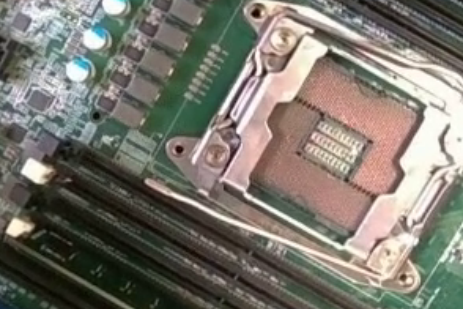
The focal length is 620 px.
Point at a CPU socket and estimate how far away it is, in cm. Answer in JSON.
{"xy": [340, 139], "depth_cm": 21.8}
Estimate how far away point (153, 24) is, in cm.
22.1
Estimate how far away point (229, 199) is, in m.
0.22
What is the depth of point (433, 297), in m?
0.22
